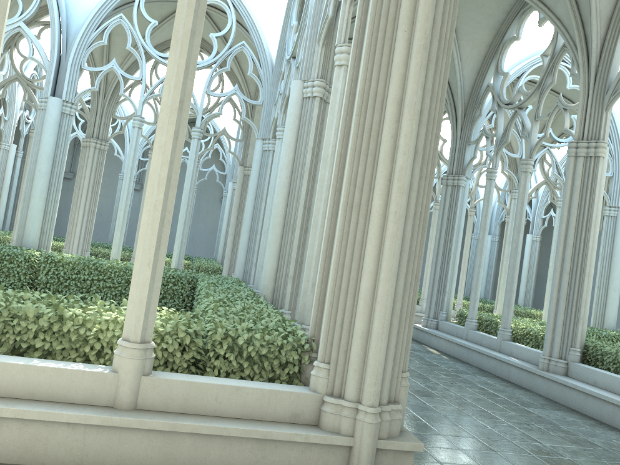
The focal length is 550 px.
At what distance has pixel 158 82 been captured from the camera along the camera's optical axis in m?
12.0

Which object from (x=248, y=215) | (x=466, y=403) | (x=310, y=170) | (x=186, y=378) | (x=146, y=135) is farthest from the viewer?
(x=146, y=135)

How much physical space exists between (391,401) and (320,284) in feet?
3.47

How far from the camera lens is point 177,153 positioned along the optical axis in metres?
3.90

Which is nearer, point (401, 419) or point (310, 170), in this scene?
point (401, 419)

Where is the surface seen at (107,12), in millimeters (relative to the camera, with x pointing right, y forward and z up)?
(-4331, 11819, 4705)

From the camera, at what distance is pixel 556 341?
8739 mm

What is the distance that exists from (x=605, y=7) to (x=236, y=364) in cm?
829

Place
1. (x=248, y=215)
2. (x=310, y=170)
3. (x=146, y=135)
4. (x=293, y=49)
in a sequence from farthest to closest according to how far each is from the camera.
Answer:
(x=146, y=135)
(x=248, y=215)
(x=293, y=49)
(x=310, y=170)

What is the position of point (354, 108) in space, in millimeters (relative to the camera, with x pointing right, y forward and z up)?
(365, 4558, 1018)

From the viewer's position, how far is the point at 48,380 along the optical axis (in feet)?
12.0

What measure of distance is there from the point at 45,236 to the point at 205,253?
17733 millimetres

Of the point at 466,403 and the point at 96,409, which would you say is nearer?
the point at 96,409

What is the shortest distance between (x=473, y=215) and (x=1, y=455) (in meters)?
17.0

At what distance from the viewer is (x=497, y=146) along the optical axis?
11.9 metres

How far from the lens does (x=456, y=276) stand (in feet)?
43.9

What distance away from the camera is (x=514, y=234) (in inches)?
416

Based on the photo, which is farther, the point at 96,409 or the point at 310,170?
the point at 310,170

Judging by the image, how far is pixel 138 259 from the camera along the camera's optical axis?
12.6 feet

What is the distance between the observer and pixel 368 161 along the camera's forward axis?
161 inches

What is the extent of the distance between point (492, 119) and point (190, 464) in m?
12.1

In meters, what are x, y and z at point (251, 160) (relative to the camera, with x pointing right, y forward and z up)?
(-1.79, 16.87, 2.19)

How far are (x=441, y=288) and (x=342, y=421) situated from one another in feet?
31.9
